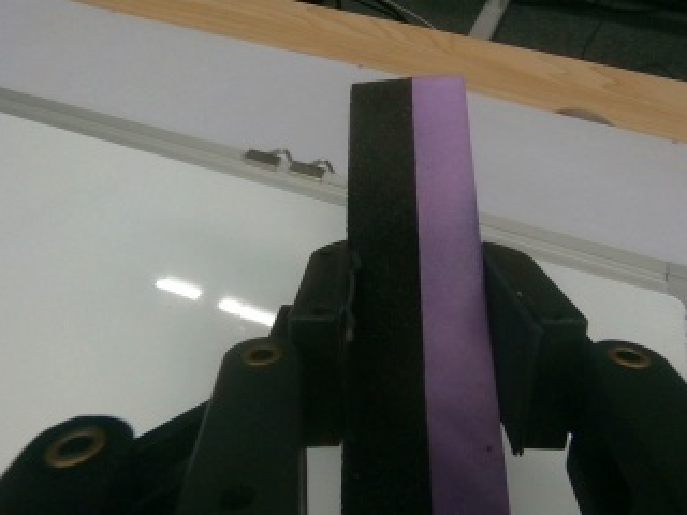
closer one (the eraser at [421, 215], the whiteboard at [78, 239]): the eraser
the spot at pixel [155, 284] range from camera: 20.9 cm
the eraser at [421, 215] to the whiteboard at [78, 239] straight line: 18.7 cm
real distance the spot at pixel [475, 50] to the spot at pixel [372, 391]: 34.3 cm
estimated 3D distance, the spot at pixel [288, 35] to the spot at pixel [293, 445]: 37.5 cm
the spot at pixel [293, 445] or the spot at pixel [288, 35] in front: the spot at pixel [293, 445]
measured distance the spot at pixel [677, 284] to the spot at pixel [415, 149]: 15.9 cm
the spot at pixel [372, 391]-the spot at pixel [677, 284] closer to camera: the spot at pixel [372, 391]
